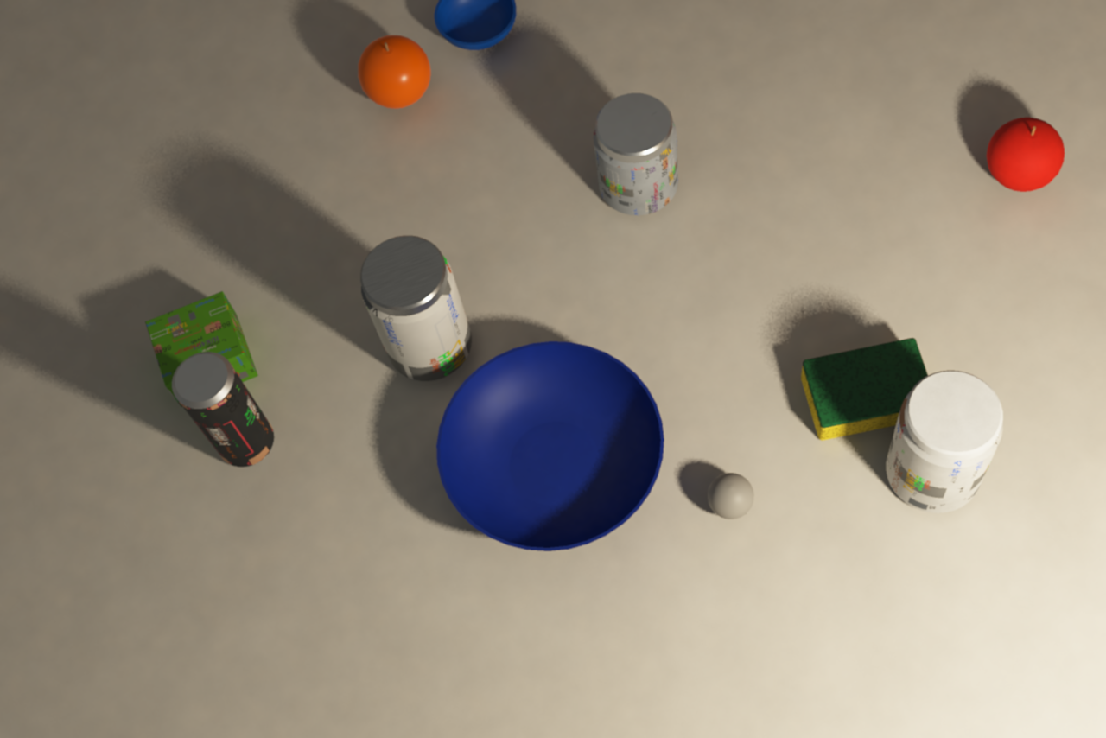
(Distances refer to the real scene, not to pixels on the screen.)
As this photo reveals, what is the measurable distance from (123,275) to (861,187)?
728 millimetres

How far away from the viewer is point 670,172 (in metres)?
1.339

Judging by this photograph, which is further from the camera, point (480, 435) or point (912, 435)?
point (480, 435)

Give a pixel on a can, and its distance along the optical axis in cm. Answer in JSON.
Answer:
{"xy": [223, 409], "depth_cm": 119.8}

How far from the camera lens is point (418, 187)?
1.422 metres

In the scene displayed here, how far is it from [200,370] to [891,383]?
59.2cm

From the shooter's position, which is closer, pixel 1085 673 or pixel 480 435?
pixel 1085 673

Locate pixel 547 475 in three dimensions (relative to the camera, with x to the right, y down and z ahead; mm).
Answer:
(-5, 95, 1263)

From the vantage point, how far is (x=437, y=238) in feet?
4.568

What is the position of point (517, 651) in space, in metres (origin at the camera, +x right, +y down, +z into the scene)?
(-0.030, 0.237, 1.198)

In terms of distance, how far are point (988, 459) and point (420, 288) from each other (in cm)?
48.5

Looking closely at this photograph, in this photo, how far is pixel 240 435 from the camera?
1245mm

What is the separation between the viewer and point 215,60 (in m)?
1.521

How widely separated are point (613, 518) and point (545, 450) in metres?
0.099

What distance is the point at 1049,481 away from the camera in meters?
1.220

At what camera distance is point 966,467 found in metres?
1.125

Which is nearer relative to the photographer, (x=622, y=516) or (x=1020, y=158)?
(x=622, y=516)

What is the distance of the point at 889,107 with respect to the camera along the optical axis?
141.0cm
